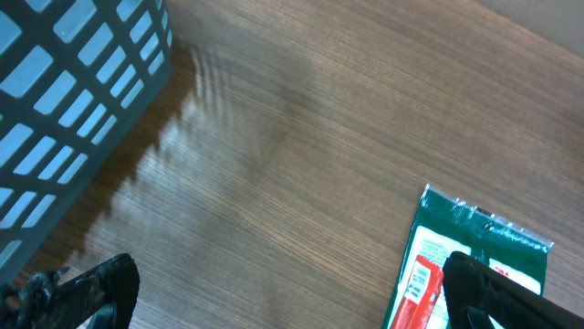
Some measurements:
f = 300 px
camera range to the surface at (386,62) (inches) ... 13.3
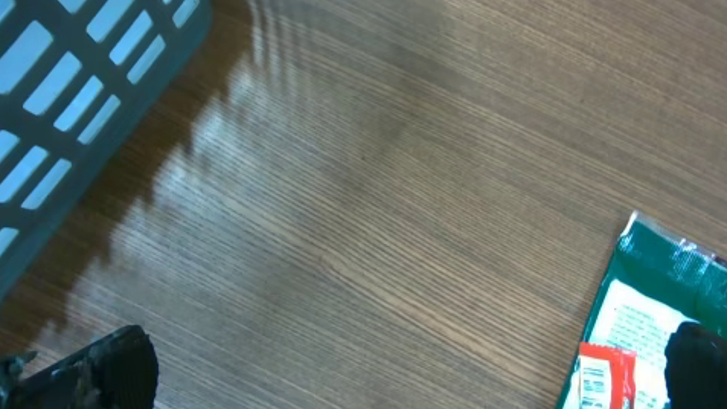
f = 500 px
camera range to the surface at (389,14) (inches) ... 12.6
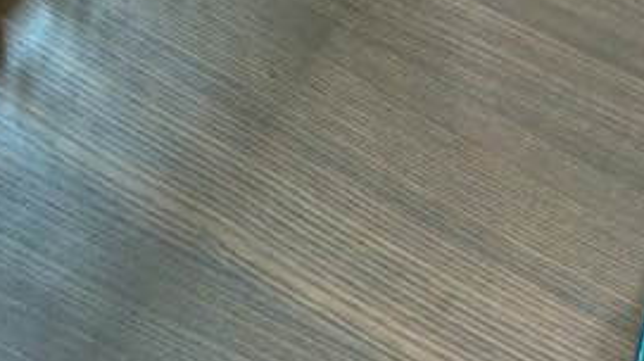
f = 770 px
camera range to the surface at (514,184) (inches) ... 11.5
